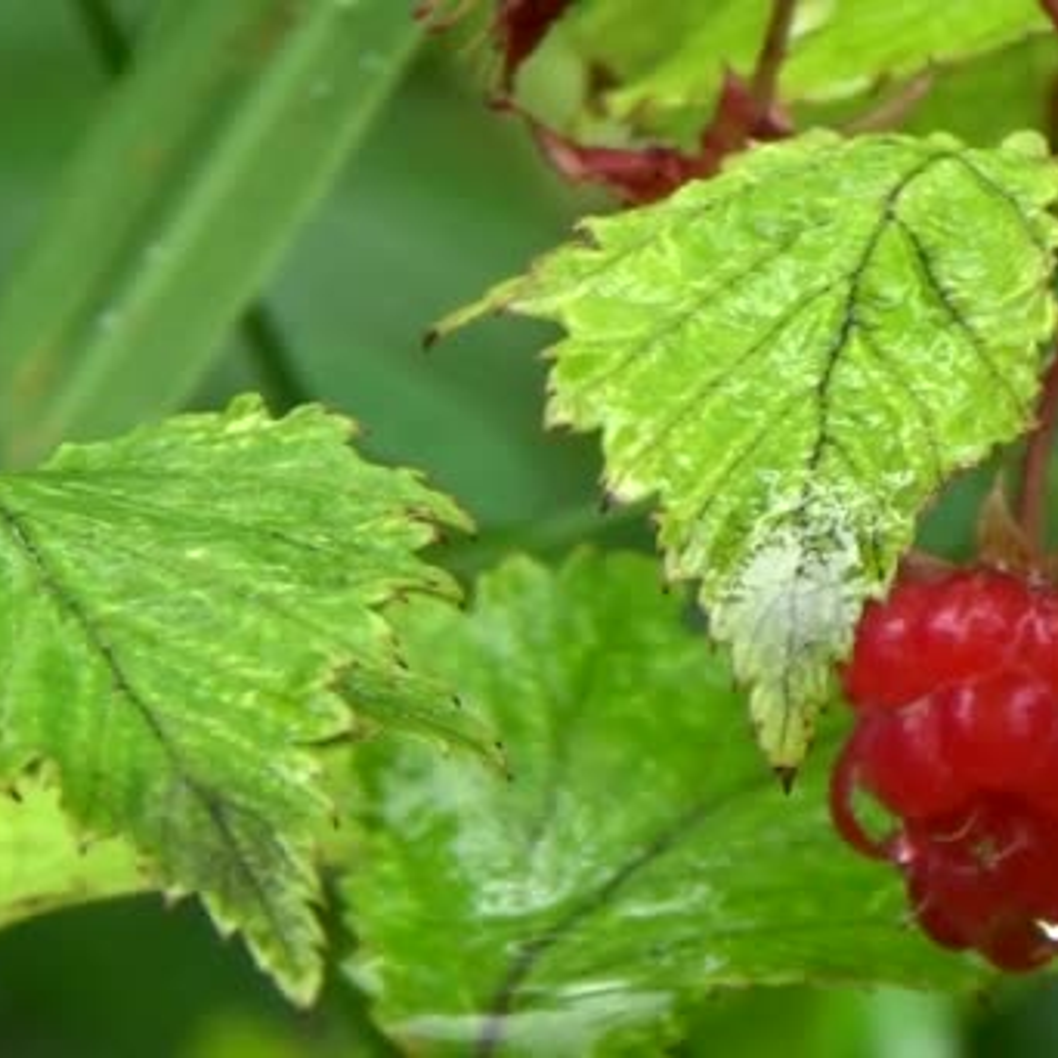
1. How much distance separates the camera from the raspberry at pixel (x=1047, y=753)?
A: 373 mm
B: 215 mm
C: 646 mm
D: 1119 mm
B
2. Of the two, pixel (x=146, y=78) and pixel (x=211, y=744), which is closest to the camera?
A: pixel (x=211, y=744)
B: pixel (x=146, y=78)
A
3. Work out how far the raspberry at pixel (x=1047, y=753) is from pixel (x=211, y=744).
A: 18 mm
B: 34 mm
B
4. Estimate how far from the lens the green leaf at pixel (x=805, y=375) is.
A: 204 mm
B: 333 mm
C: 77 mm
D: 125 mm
A
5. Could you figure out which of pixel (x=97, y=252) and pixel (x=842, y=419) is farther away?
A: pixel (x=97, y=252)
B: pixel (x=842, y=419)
A
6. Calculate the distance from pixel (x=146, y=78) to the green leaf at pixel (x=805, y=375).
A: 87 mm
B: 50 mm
A
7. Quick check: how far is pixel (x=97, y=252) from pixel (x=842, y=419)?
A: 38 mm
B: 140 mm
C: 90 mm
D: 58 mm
C
